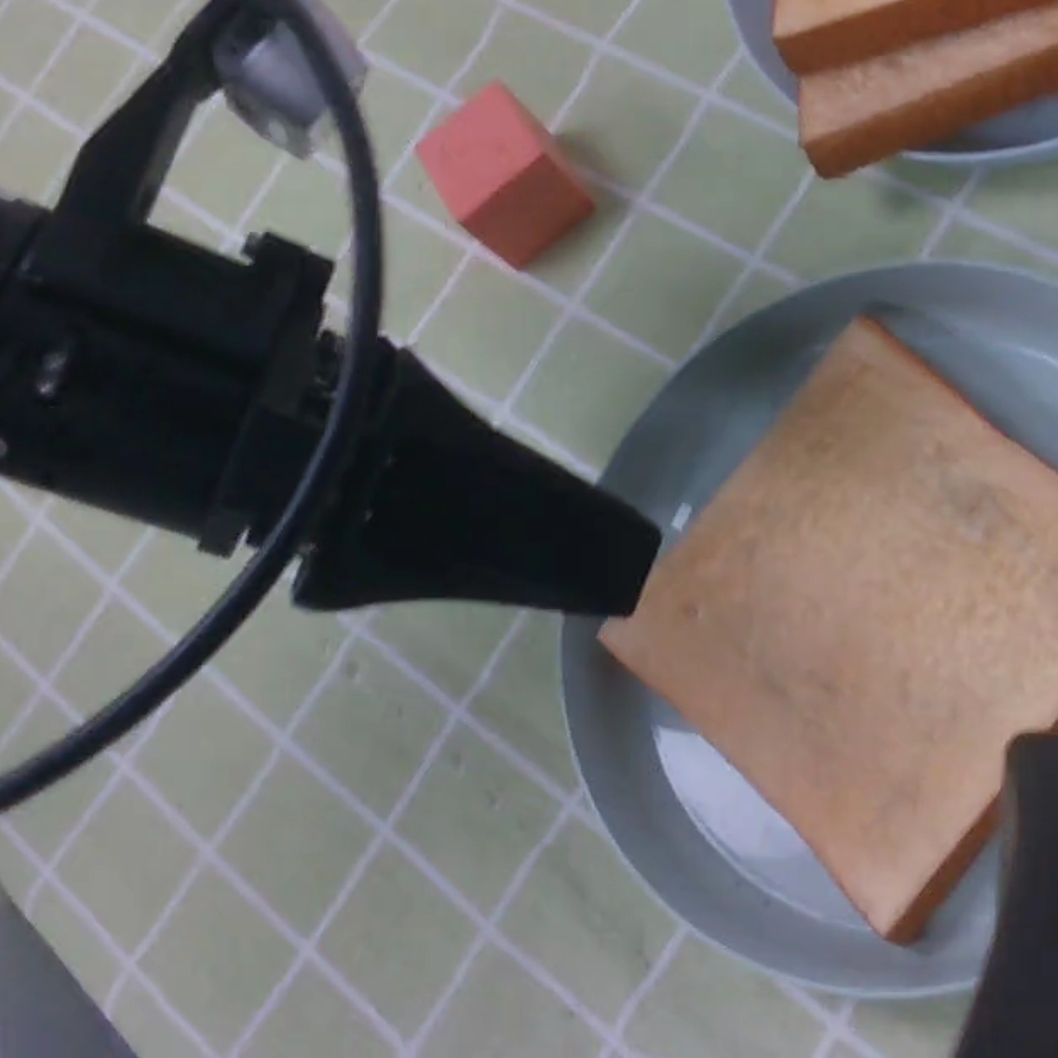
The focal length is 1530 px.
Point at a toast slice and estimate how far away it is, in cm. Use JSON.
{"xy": [908, 598], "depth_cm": 39.0}
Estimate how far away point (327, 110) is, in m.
0.374
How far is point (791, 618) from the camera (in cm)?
40.1
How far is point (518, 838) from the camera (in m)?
0.431
